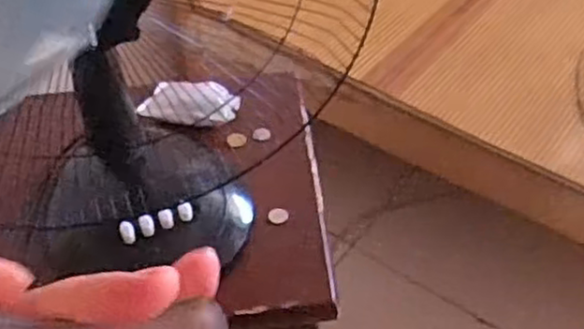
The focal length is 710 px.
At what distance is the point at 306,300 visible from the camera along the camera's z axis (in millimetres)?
637

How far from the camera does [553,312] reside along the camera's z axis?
48.39 inches

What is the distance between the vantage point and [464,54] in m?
1.04

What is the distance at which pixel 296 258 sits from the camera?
66.3 cm

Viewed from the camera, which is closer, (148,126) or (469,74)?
(148,126)

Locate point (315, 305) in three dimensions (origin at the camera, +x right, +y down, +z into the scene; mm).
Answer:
(22, 127, 635)

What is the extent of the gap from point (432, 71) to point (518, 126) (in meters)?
0.15

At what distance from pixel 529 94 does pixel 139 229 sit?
588 mm

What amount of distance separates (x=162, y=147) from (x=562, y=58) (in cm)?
58.3

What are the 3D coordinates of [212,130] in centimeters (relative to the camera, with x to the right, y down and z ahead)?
(-8.7, -3.7, 77.9)

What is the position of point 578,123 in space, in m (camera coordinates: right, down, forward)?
(0.371, -0.053, 0.908)

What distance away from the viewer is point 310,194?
0.72 metres

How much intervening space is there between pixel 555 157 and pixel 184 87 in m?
0.47

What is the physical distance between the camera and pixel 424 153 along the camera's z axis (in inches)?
39.61

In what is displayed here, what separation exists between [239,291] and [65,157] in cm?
21.8

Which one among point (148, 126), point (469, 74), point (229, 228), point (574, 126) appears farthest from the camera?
point (469, 74)

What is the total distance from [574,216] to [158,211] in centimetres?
56.5

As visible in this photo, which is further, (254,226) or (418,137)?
(418,137)

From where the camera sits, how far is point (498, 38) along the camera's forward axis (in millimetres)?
1052

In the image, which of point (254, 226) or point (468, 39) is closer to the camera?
point (254, 226)

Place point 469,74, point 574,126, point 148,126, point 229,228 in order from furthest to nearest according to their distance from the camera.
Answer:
point 469,74 > point 574,126 > point 148,126 > point 229,228

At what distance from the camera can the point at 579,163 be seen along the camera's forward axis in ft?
2.86

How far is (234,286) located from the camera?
65.3 centimetres
